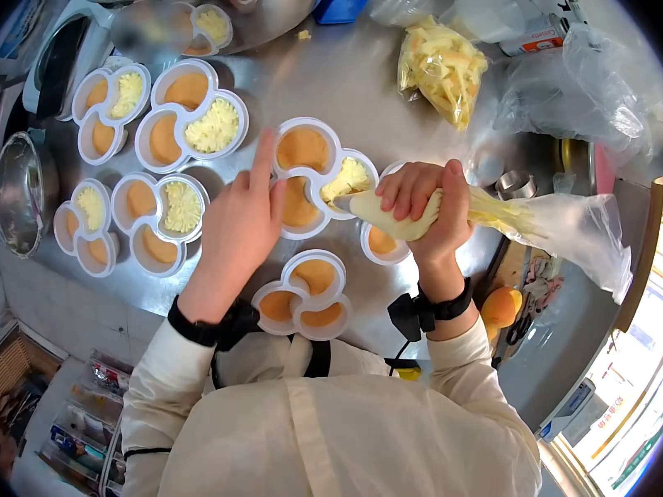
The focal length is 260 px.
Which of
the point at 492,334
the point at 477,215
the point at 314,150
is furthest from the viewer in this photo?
the point at 492,334

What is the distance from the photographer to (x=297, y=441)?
0.543 feet

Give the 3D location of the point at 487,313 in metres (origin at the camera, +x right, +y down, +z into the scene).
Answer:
(0.319, 0.131, 0.437)

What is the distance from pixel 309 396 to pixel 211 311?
12.4 centimetres

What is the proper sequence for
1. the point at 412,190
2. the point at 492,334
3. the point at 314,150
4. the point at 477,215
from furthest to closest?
the point at 492,334 > the point at 314,150 > the point at 412,190 > the point at 477,215

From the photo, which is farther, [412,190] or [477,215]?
[412,190]

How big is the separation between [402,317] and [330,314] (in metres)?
0.154

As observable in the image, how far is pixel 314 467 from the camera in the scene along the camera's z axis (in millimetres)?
144

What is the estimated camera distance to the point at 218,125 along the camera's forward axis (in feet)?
0.825

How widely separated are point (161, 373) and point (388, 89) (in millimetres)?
490

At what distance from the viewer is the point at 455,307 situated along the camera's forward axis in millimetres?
252

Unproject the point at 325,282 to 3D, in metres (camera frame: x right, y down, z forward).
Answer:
(-0.008, 0.049, 0.365)

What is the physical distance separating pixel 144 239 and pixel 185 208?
0.291 feet

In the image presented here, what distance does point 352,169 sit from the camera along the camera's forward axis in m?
0.307

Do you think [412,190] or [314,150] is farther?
[314,150]

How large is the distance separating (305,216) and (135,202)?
24.4 centimetres

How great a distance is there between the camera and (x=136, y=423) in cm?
15.5

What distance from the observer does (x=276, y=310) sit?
1.213 feet

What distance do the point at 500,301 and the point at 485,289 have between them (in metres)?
0.049

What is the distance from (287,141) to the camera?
0.948 ft

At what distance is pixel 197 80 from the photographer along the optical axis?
0.773 feet

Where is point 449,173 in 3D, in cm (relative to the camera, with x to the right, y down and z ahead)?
(8.9, -5.6, 17.1)
